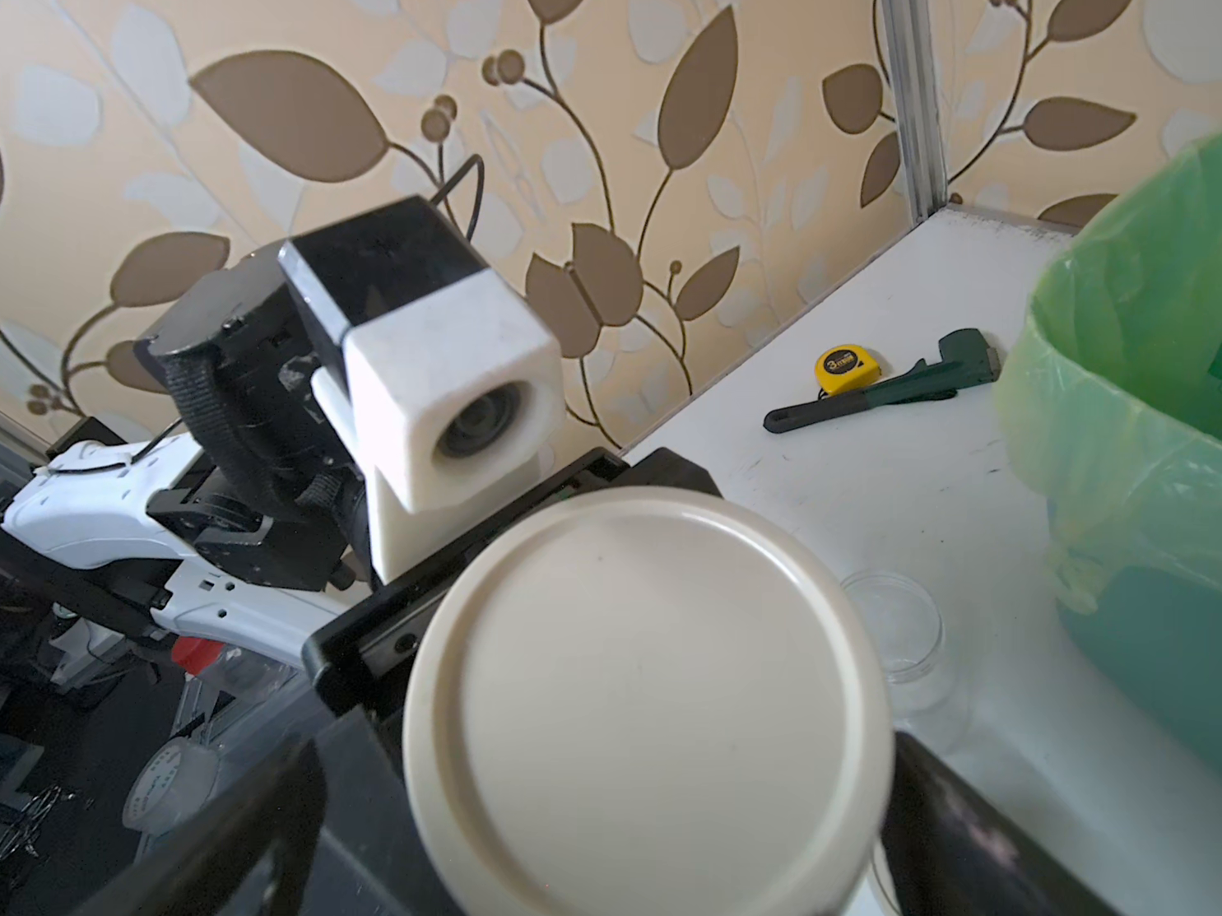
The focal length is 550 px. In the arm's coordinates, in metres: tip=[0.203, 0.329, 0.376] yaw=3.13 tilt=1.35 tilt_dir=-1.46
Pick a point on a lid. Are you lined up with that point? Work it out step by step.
Lid: pixel (640, 718)
Where the gripper would land, going straight down: (593, 767)
Offset right in the image ≈ 0.011 m
Offset up in the image ≈ 0.004 m
Image right, in the arm's axes = (cos(yaw), sin(yaw)) = (cos(3.13), sin(3.13)) = (-1.000, 0.012)
Image up, in the arm's axes = (-sin(yaw), cos(yaw)) = (-0.012, -1.000)
Move = offset right · image right + offset up · image up = 0.011 · (-1.000, 0.012) + 0.004 · (-0.012, -1.000) = (-0.011, -0.004) m
Goal = tip + move = (0.203, 0.329) + (-0.011, -0.004) = (0.192, 0.325) m
Length of the move = √((-0.011)² + (-0.004)²) = 0.012 m
Lined up (within 0.02 m)? 0.012 < 0.02, so yes
